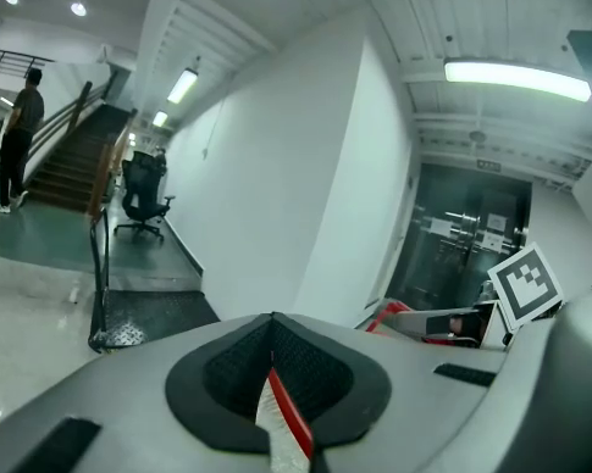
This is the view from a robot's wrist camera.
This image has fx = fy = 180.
### Next, the distance between the spot at pixel x=255, y=56 and the spot @ x=140, y=317. (Unit: m) Digits only.
3.01

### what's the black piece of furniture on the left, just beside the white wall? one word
chair

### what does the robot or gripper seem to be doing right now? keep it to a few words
moving through an indoor hallway

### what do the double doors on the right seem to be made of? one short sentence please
they look like they're made of dark glass with metal handles.

